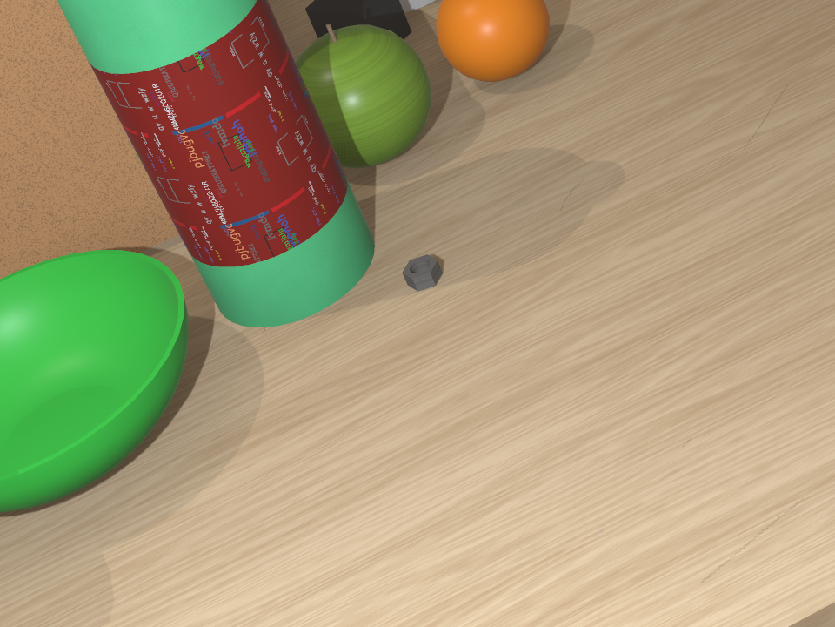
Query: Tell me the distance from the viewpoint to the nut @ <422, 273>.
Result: 892 millimetres
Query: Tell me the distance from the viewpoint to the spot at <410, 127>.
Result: 969 millimetres
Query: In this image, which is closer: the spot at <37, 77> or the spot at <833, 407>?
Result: The spot at <833, 407>
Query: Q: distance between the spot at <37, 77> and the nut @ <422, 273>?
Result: 229 millimetres
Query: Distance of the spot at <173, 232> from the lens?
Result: 1012 millimetres
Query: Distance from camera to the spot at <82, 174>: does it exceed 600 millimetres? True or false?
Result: True
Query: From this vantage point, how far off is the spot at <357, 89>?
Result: 950 millimetres
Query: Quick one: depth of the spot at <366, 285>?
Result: 915 millimetres
